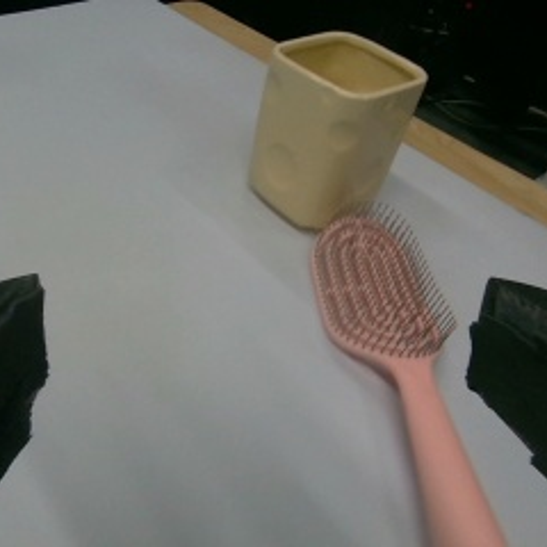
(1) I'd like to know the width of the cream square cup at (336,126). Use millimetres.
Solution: 96mm
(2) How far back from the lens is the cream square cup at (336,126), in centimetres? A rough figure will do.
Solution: 30cm
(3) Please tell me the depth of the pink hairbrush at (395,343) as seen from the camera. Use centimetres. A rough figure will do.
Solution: 28cm
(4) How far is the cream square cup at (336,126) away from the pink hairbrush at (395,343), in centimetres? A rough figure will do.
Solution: 13cm
